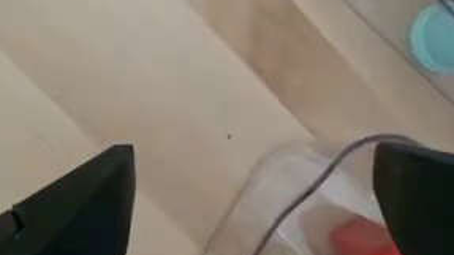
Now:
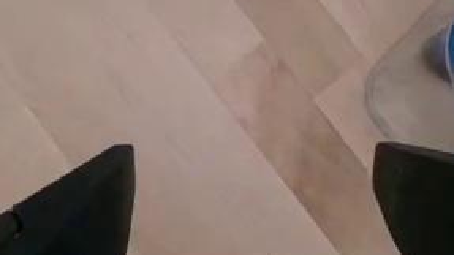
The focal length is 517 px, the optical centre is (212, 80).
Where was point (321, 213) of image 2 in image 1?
[279, 84]
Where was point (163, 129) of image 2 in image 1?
[105, 13]
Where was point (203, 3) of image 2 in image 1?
out of view
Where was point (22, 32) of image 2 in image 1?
out of view
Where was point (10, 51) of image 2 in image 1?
out of view
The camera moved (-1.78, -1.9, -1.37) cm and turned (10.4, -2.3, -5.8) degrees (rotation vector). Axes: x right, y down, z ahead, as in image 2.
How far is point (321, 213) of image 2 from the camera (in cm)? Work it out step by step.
Same point in image 1: (279, 84)
Lens distortion: small
With the camera's turn undone = (279, 84) rotated by (-10.4, 2.3, 5.8) degrees = (296, 187)
Parallax in y = 187 - 213 = -26 px
Pixels from centre = 187 - 80 = 107 px
Depth = (focal length * move down - pixels from centre * move ahead) / parallax = (517 * (-1.9) - 107 * (-1.37)) / (-26) = (-982.3 - (-146.59)) / (-26) = -835.71 / (-26) = 32.1 cm
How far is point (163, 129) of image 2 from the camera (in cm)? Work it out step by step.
Same point in image 1: (105, 13)
Lens distortion: small
With the camera's turn undone = (105, 13) rotated by (-10.4, 2.3, 5.8) degrees = (130, 98)
Parallax in x = 130 - 163 = -33 px
Pixels from centre = 130 - 212 = -82 px
Depth = (focal length * move right - pixels from centre * move ahead) / parallax = (517 * (-1.78) - (-82) * (-1.37)) / (-33) = (-920.26 - 112.34) / (-33) = -1032.6 / (-33) = 31.3 cm
